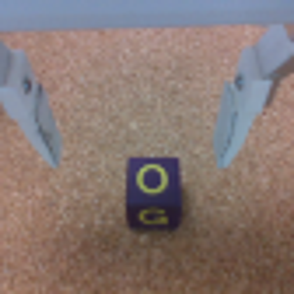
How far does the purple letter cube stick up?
1.3 in.
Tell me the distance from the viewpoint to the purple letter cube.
9.1 in.
